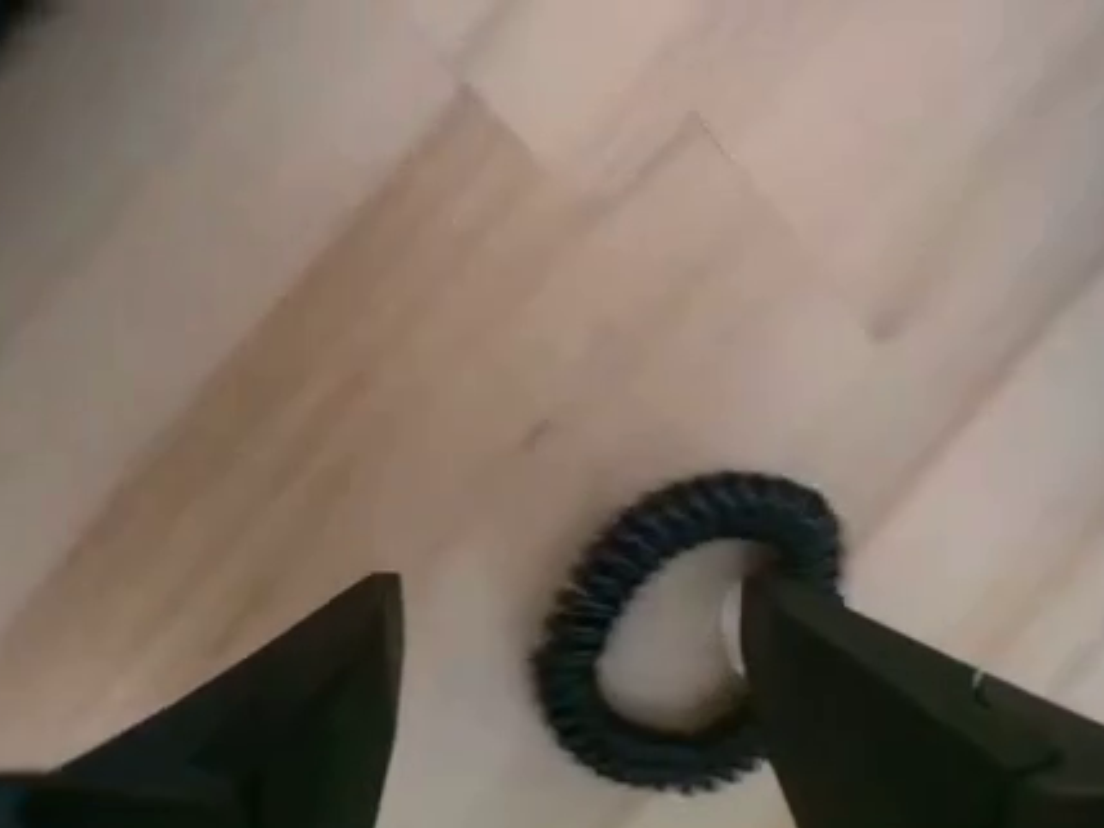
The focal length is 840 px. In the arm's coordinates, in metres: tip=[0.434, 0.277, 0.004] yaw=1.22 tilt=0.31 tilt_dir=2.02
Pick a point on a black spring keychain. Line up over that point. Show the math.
Black spring keychain: pixel (726, 505)
Where the gripper would land: (573, 611)
Gap right in the picture ~ 0.020 m
Gap up in the picture ~ 0.014 m
Picture right, in the arm's axes = (cos(yaw), sin(yaw)) = (cos(1.22), sin(1.22)) = (0.344, 0.939)
Picture up, in the arm's axes = (-sin(yaw), cos(yaw)) = (-0.939, 0.344)
Move = gap right * picture right + gap up * picture up = 0.020 * (0.344, 0.939) + 0.014 * (-0.939, 0.344) = (-0.006, 0.024) m
Target = tip + move = (0.434, 0.277) + (-0.006, 0.024) = (0.428, 0.301) m
Distance to move = sqrt((-0.006)**2 + 0.024**2) = 0.025 m
Already lined up (within 0.02 m)? 0.025 >= 0.02, so no
